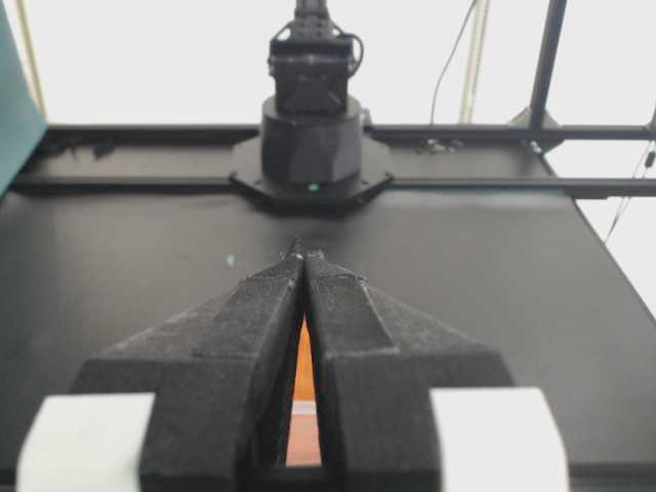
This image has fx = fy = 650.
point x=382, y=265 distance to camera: 70 centimetres
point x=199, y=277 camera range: 67 centimetres
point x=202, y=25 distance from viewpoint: 124 centimetres
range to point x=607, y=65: 124 centimetres
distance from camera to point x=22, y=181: 85 centimetres
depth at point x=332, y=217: 79 centimetres
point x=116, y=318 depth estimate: 61 centimetres
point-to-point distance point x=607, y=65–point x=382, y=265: 82 centimetres
